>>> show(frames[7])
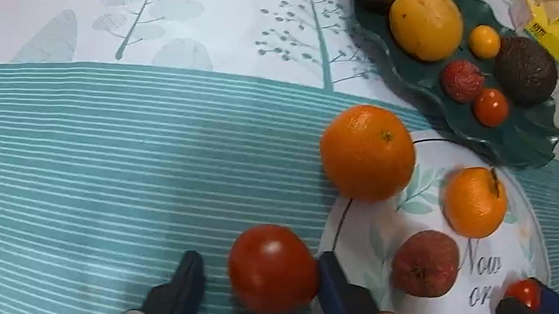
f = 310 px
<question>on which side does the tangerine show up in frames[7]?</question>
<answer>right</answer>
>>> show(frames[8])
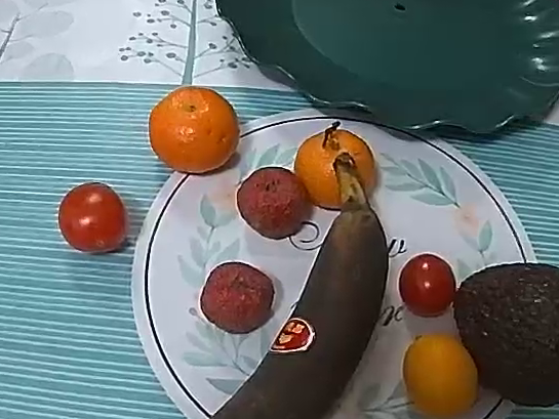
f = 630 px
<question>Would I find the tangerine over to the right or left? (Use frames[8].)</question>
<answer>left</answer>
